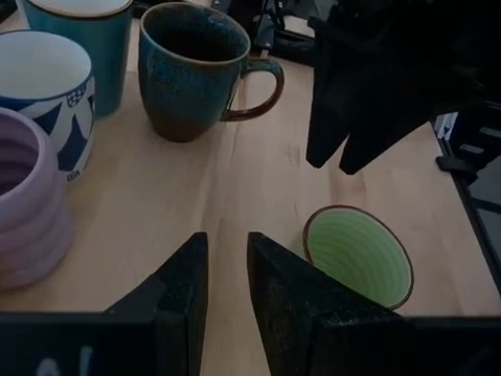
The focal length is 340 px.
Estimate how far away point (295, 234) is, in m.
0.38
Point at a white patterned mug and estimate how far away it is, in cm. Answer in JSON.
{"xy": [26, 68], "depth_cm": 23.2}
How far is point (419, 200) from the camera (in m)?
0.46
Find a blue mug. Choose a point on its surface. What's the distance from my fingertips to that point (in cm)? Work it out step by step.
Where the fingertips would meet: at (233, 251), depth ≈ 11.0 cm
Blue mug: at (196, 62), depth ≈ 27.5 cm
Ahead = object depth - fingertip depth = 27.5 - 11.0 = 16.5 cm
Right of the fingertips ≈ -1.5 cm
Down from the fingertips ≈ -12.4 cm
Total distance = √(ahead² + right² + down²) = √(16.5² + (-1.5)² + (-12.4)²) = 20.7 cm
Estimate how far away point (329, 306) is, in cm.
6.1
